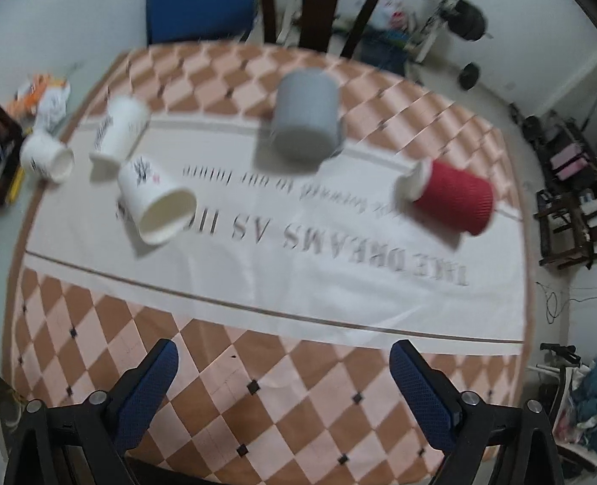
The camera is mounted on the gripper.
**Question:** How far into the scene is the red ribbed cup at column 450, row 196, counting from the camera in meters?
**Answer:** 0.273

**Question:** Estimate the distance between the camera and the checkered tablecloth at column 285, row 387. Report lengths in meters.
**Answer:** 0.241

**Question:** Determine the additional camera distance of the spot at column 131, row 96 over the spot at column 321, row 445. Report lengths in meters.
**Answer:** 0.095

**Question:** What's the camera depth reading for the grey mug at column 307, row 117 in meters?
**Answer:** 0.251

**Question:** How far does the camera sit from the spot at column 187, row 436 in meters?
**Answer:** 0.207

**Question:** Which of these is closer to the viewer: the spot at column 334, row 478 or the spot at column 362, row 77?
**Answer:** spot at column 334, row 478

